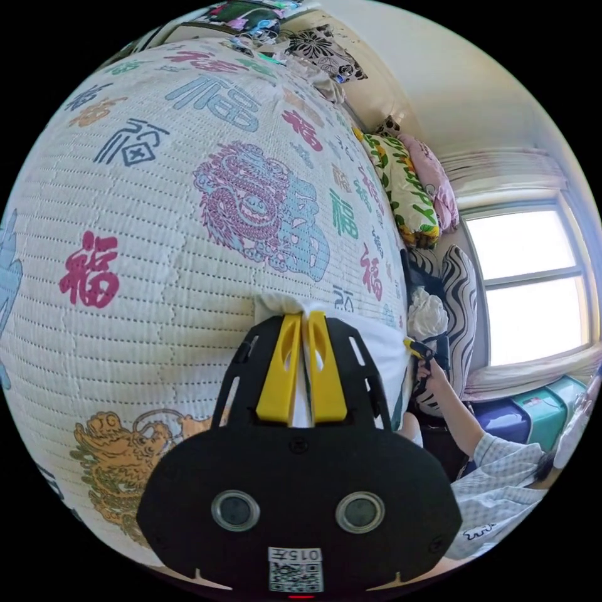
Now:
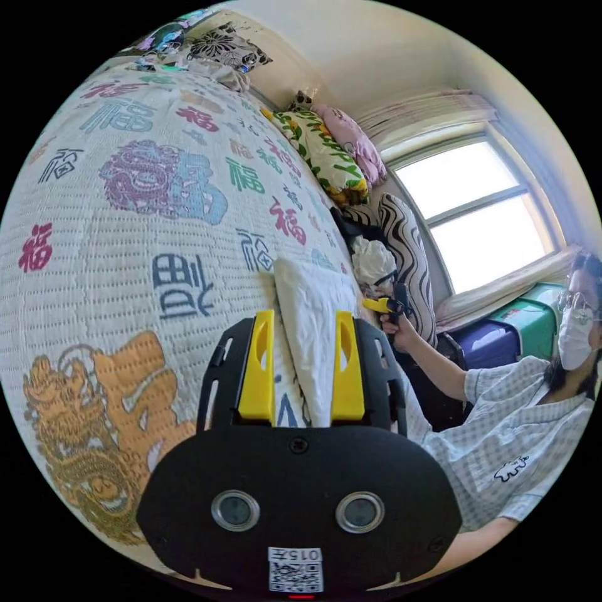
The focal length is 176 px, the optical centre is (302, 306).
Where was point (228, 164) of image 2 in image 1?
[331, 198]
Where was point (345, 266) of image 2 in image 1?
[402, 318]
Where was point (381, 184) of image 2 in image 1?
[451, 233]
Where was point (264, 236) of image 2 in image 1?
[352, 294]
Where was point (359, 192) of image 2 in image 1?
[429, 237]
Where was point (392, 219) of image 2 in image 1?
[455, 276]
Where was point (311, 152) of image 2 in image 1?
[394, 185]
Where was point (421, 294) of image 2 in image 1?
[461, 361]
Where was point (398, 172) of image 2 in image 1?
[469, 224]
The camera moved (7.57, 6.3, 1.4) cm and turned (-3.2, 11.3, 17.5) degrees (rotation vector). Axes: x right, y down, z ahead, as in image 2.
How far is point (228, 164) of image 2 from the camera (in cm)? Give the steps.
In image 1: (331, 198)
Lens distortion: too large to triangulate
Estimated depth ≈ 24.7 cm
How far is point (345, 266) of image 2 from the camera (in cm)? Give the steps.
In image 1: (402, 318)
Lens distortion: too large to triangulate
Estimated depth ≈ 59.3 cm
